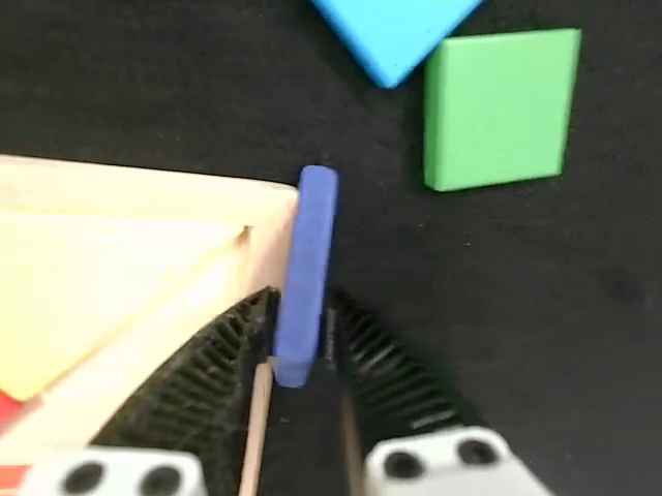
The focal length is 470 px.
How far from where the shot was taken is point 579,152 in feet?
0.475

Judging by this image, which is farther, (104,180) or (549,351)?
(549,351)

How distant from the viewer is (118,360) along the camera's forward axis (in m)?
0.132

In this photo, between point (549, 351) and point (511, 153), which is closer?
point (511, 153)

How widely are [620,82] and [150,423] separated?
0.153 m

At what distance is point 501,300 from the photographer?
159mm

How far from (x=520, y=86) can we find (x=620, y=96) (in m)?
0.044

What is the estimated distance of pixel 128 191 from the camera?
0.115m

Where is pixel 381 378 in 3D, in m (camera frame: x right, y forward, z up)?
(0.012, 0.097, -0.029)

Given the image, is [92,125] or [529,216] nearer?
[92,125]

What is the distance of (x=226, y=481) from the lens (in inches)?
3.15

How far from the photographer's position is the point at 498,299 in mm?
158

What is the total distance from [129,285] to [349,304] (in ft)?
0.191

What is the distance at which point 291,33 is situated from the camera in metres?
0.112

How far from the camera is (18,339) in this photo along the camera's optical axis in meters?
0.123

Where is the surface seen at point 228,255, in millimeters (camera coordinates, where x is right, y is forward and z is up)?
(-27, 128, -4)

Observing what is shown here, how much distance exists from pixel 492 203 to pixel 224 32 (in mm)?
91

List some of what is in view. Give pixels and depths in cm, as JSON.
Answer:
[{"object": "green square", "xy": [502, 109], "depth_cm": 12.1}]
